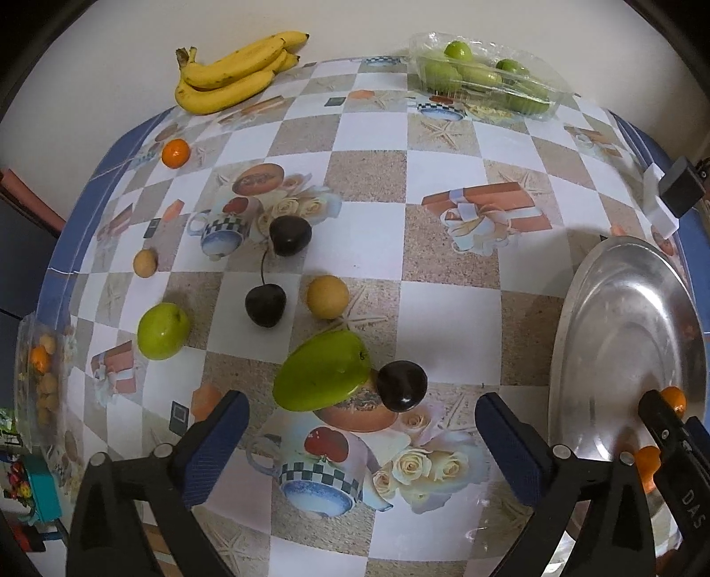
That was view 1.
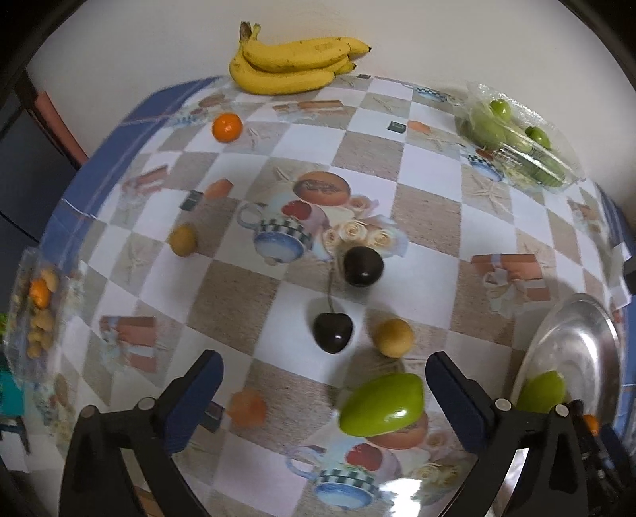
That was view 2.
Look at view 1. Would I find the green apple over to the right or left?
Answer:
Left
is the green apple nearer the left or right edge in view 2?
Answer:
Right
